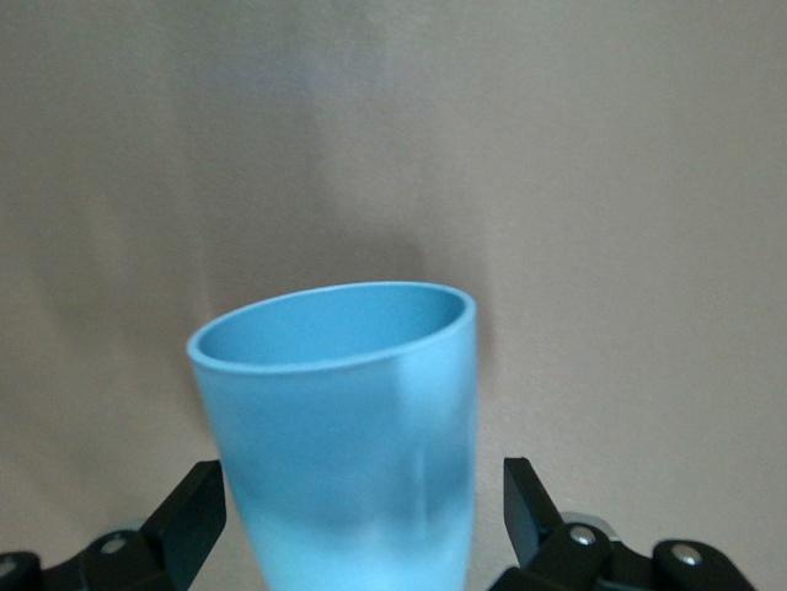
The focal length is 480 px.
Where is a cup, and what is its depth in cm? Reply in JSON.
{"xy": [346, 408], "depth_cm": 11.5}
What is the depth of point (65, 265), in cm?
16.4
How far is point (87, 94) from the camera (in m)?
0.160
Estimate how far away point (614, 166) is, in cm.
18.1
